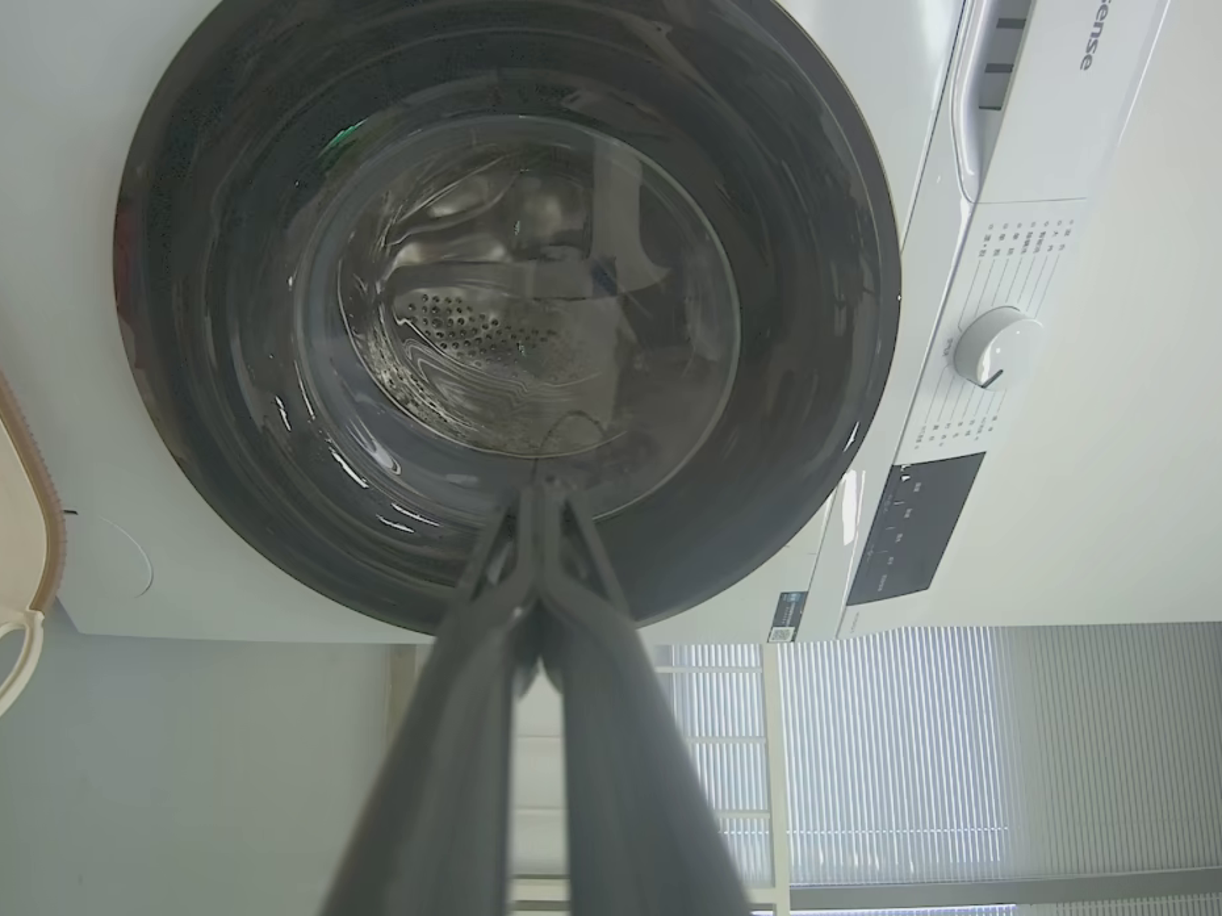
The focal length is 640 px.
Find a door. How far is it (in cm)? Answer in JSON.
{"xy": [241, 434], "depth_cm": 45.3}
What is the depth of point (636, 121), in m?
0.369
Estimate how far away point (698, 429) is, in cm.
47.4
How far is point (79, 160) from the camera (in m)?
0.390
